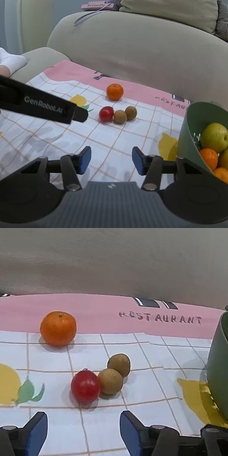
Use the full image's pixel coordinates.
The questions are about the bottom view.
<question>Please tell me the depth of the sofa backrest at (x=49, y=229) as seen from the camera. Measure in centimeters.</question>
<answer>37.1 cm.</answer>
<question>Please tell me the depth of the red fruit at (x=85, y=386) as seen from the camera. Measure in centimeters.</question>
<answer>23.3 cm.</answer>
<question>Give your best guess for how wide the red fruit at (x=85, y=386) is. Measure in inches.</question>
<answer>1.2 in.</answer>
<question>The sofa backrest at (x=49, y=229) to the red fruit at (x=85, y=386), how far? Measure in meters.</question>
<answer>0.284 m.</answer>
